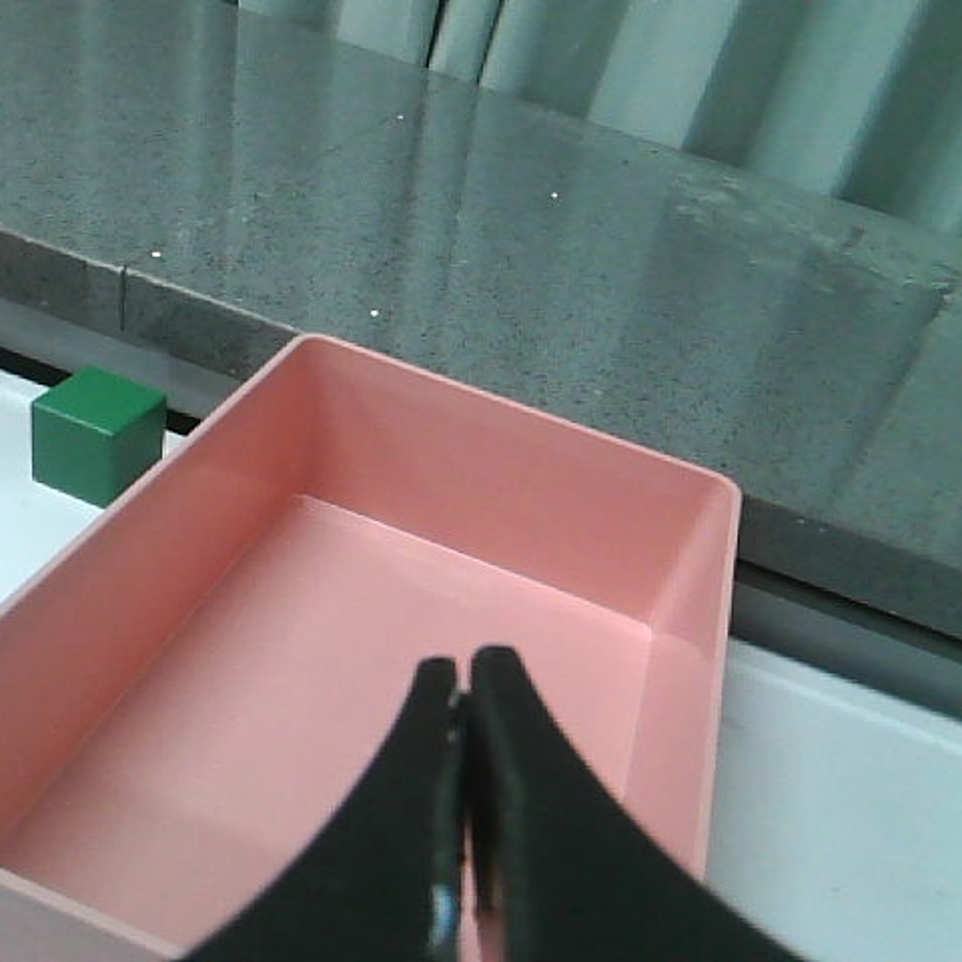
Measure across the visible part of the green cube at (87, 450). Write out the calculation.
Physical span ~ 6.6 cm
Edges: (71, 493), (116, 377)
Apparent span = sqrt((116 - 71)**2 + (493 - 377)**2) = 124 px
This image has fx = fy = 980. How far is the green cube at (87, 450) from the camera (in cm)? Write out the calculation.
Distance = focal length * physical span / apparent span = 980 * 6.6 / 124 = 52.2 cm
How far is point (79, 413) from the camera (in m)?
0.507
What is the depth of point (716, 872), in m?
0.428
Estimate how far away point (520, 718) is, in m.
0.095
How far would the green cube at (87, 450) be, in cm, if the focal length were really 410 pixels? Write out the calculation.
Distance = focal length * physical span / apparent span = 410 * 6.6 / 124 = 21.8 cm
